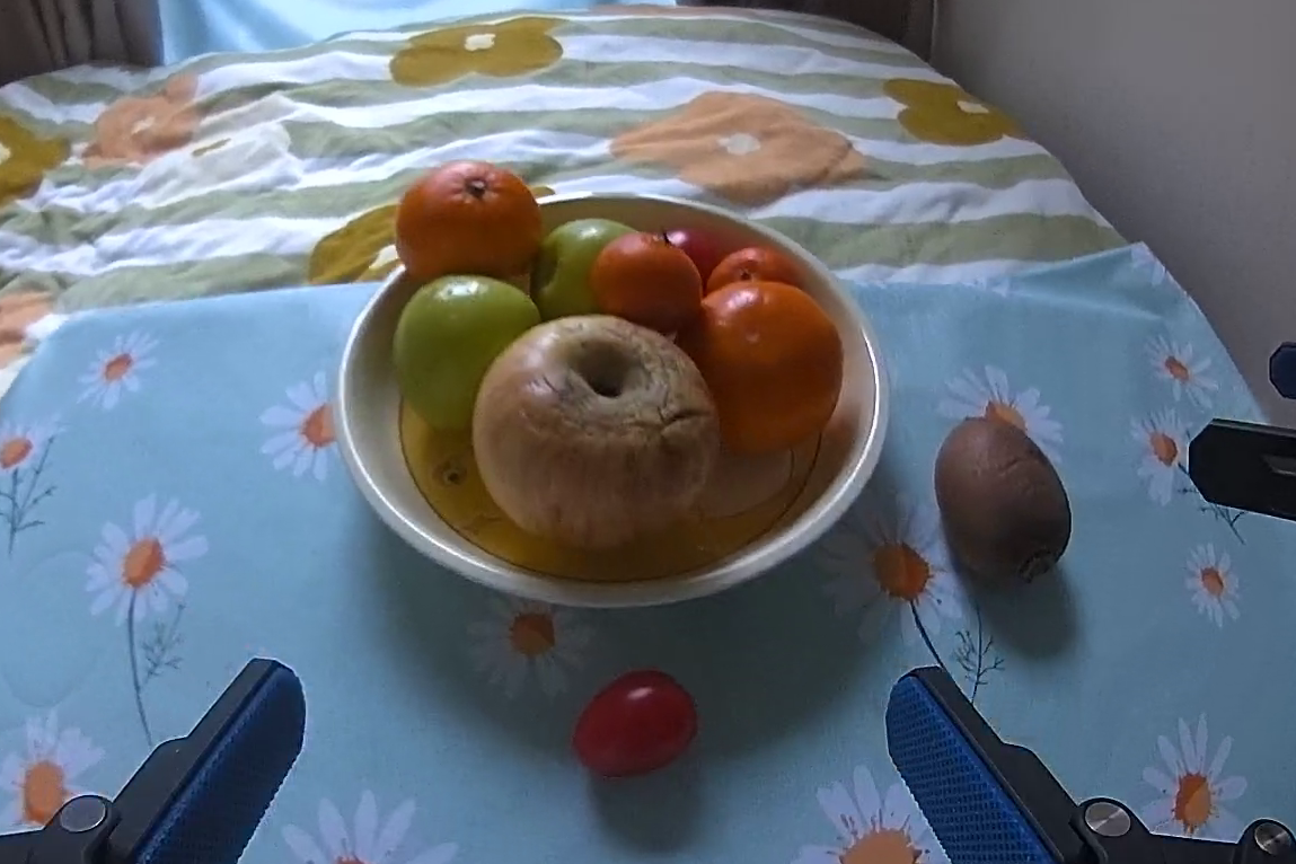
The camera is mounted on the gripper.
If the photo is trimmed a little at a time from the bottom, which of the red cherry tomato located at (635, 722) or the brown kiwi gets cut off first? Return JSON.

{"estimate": "the red cherry tomato"}

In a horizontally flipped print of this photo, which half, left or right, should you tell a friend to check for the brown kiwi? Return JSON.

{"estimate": "left"}

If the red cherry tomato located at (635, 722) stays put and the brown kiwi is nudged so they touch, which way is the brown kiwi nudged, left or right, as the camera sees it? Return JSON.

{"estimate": "left"}

